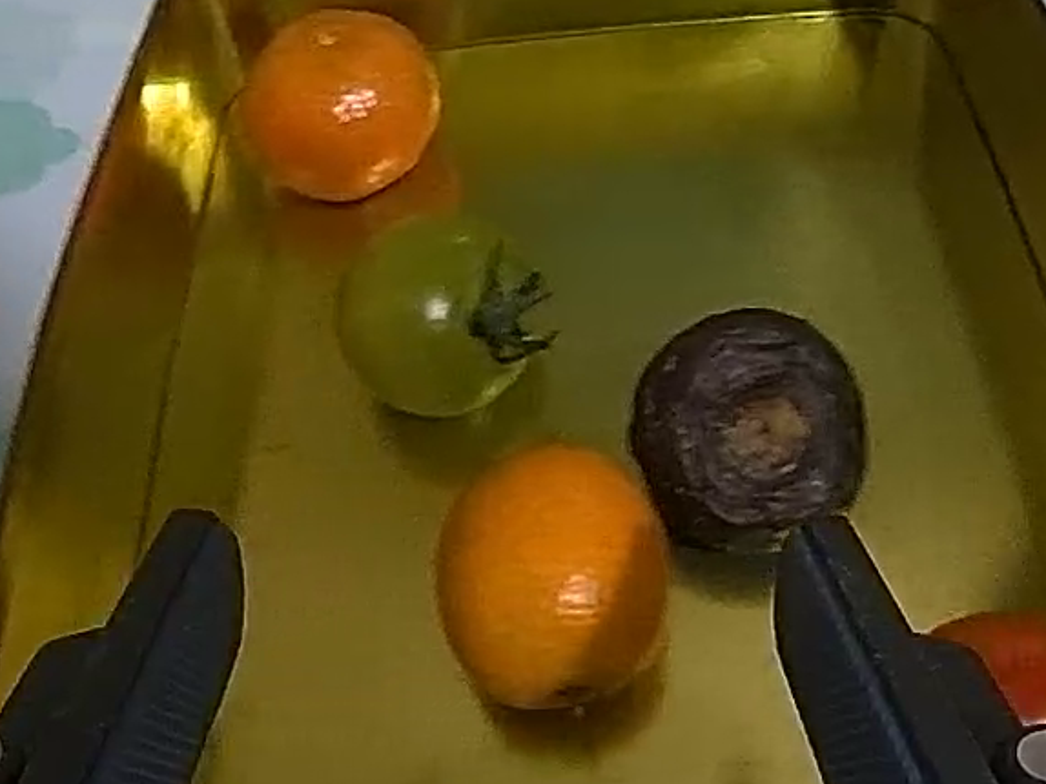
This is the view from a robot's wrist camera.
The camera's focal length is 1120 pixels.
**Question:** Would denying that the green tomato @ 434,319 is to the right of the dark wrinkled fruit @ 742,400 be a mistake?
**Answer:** no

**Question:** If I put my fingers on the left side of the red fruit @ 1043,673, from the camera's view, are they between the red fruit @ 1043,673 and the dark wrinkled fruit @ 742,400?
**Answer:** yes

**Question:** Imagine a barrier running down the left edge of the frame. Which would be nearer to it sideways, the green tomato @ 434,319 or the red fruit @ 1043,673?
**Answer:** the green tomato

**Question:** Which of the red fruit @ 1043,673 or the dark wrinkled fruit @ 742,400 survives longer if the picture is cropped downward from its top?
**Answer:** the red fruit

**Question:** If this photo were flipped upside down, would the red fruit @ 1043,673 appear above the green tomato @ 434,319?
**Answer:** yes

